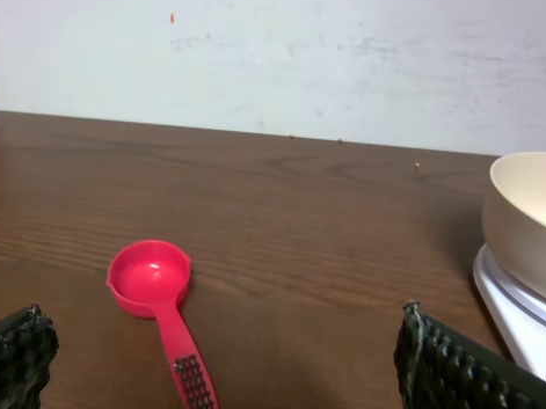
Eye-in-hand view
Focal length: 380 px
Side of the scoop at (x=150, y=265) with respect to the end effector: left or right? Left.
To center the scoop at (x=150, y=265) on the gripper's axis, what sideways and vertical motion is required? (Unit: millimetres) Left by 68 millimetres and down by 121 millimetres.
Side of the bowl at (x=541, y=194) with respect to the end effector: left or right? Right.
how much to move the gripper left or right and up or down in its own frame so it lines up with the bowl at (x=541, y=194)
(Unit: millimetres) Right by 289 millimetres and down by 73 millimetres.
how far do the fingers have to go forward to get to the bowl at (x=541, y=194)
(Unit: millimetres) Approximately 241 millimetres.
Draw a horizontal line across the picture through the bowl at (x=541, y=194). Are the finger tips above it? No.
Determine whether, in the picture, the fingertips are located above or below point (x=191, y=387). Above.
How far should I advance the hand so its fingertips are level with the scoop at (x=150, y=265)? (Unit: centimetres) Approximately 19.6 centimetres.
